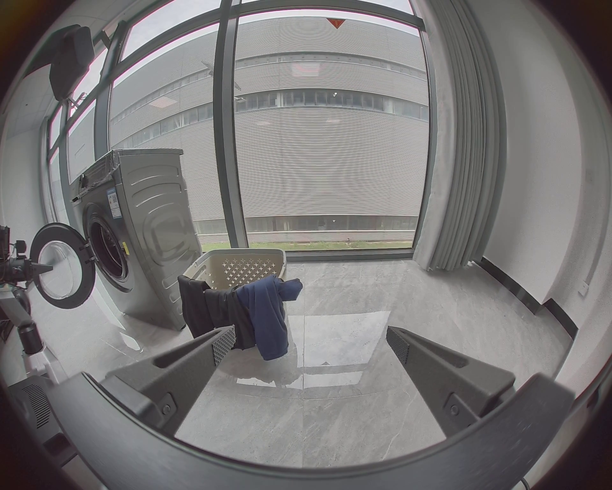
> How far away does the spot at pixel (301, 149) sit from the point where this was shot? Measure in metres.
1.013 metres
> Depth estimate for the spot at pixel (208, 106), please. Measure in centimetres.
82.6 centimetres
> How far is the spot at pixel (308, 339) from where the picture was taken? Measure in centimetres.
67.2 centimetres
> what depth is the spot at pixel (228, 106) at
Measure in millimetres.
809 millimetres
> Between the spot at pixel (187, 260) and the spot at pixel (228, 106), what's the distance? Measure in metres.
0.975 metres
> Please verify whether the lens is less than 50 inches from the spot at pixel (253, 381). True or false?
True
